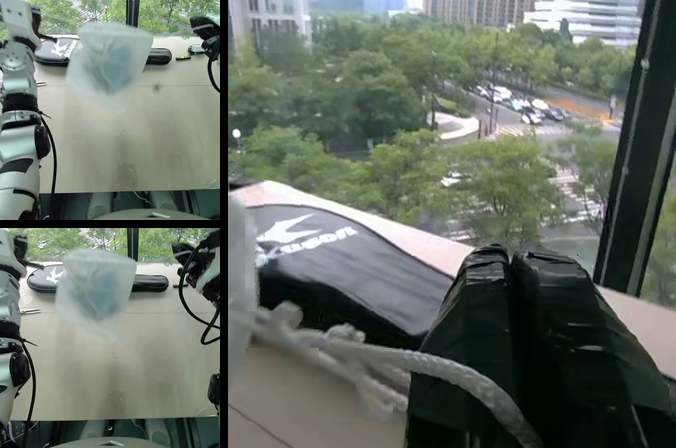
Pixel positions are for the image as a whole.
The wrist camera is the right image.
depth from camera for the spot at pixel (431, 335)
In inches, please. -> That's 2.7 in.
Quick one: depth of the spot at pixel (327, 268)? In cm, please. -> I'd say 51.8 cm.
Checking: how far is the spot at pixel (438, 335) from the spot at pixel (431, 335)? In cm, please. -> Just about 0.2 cm.
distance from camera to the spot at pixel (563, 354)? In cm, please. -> Estimated at 6.2 cm.
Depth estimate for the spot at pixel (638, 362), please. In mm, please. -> Roughly 64 mm.
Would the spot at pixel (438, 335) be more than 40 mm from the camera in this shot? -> Yes.
